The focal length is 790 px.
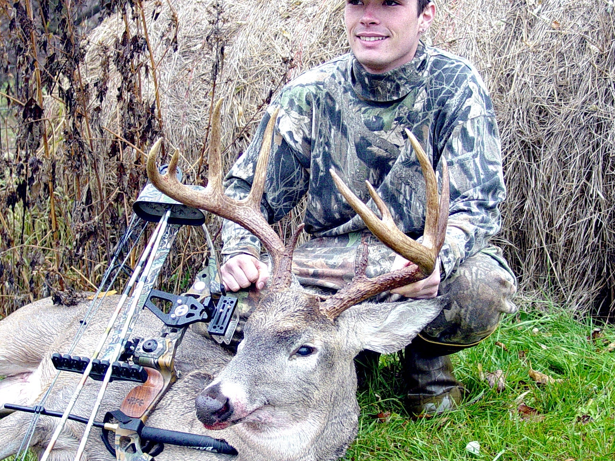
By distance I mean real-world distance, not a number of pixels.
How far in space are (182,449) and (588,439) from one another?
1.71m

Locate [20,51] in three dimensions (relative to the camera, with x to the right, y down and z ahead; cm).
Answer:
(-147, -92, 400)

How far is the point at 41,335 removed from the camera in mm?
3888

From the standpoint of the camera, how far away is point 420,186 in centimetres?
363

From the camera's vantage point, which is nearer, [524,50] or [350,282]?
[350,282]

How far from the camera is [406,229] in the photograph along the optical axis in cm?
369

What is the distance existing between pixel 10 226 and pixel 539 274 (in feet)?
10.9

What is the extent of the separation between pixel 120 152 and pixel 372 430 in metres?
2.00

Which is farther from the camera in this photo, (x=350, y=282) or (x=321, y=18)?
(x=321, y=18)

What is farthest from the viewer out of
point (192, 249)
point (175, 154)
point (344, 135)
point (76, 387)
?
point (192, 249)

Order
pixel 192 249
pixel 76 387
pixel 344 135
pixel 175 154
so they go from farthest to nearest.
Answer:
pixel 192 249
pixel 344 135
pixel 76 387
pixel 175 154

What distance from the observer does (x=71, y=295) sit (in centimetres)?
400

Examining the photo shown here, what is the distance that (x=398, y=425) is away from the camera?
3652mm

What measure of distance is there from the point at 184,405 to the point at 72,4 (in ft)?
7.63

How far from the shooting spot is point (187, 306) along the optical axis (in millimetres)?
3021

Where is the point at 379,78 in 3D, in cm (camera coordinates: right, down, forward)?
(33, -70, 364)

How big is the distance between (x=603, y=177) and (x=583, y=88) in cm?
57

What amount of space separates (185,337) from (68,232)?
4.91 feet

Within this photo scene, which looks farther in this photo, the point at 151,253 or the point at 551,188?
the point at 551,188

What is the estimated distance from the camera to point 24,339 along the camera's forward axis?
389 centimetres

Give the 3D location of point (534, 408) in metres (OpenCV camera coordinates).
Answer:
(1.08, 0.85, 3.78)

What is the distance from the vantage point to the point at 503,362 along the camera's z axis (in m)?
4.25

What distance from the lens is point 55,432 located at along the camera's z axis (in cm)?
233
